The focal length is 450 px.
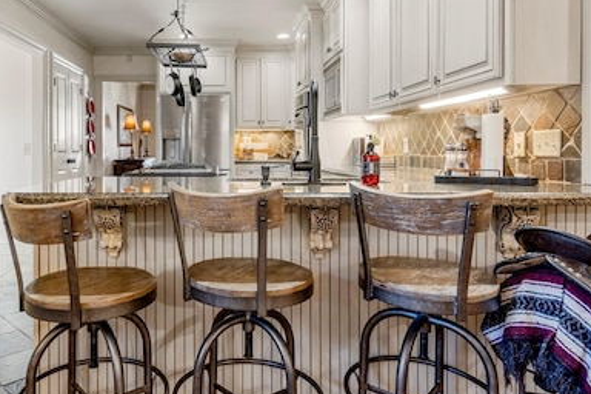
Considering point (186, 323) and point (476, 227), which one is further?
point (186, 323)

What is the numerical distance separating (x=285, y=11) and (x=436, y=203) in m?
3.70

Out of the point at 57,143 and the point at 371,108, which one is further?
the point at 57,143

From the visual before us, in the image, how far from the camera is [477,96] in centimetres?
245

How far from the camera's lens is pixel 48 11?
3.98 m

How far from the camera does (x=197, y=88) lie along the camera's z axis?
4.38 metres

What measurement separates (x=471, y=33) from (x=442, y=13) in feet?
0.97

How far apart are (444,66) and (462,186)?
2.55 feet

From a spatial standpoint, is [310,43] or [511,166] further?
[310,43]

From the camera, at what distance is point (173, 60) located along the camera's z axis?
10.9ft

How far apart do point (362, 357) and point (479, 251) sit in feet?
2.23

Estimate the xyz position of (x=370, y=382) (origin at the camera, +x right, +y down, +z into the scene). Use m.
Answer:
(0.28, 0.74, 1.98)

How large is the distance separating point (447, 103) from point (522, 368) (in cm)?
172

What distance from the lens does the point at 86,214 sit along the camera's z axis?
1225 millimetres

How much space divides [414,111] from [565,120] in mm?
1428

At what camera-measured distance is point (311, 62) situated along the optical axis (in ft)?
14.3

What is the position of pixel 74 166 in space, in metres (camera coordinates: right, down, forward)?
(-2.69, -0.35, 5.07)

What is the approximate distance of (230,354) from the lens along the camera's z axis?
1.84m

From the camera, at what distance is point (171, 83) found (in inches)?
211

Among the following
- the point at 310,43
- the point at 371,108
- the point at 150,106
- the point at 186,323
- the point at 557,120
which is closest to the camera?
the point at 186,323

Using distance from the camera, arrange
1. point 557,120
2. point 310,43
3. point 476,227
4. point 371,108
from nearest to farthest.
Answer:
point 476,227
point 557,120
point 371,108
point 310,43

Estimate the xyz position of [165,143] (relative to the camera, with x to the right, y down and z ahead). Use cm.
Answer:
(-170, -69, 558)

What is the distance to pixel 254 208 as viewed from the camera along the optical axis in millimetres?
1272
